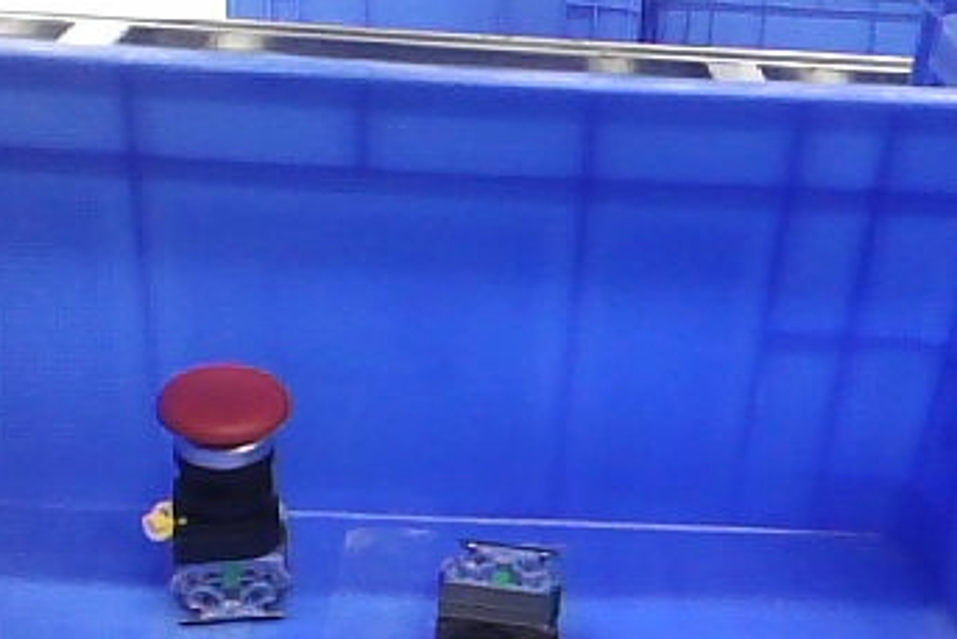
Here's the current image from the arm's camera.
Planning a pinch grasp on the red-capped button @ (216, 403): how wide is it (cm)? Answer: 3.6 centimeters
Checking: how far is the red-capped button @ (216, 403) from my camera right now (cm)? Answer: 38.8 centimeters
